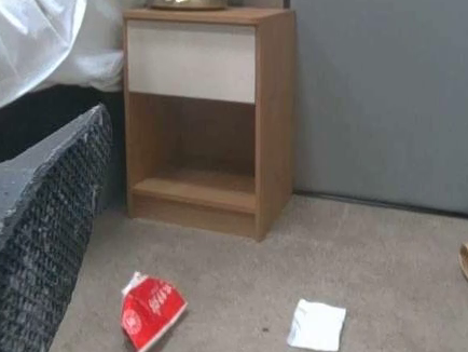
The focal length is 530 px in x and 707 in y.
- To pick up the red snack wrapper seen at (152, 303), how wide is it across?
- 11.0 cm
